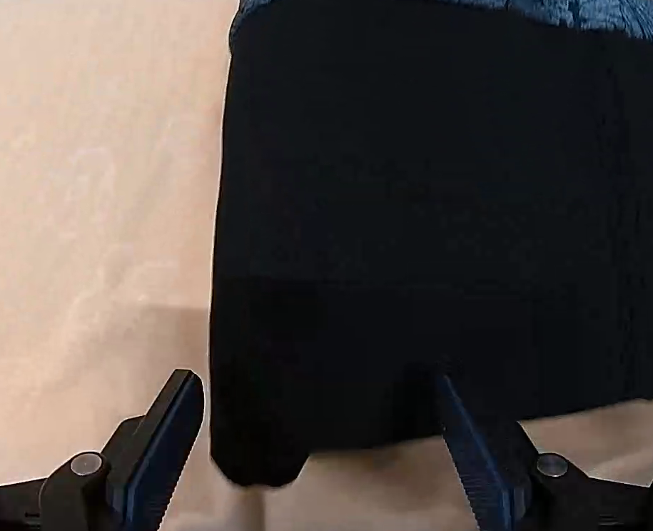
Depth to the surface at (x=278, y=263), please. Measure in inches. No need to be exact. Close to 5 in.
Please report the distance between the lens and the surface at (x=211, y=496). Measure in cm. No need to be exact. About 21 cm.
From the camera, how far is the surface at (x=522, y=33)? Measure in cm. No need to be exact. 15 cm, roughly.
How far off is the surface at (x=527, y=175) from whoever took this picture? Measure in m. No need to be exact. Around 0.14 m.
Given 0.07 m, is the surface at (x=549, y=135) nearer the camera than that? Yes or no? No.
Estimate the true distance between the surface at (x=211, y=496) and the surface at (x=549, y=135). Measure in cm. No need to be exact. roughly 23 cm
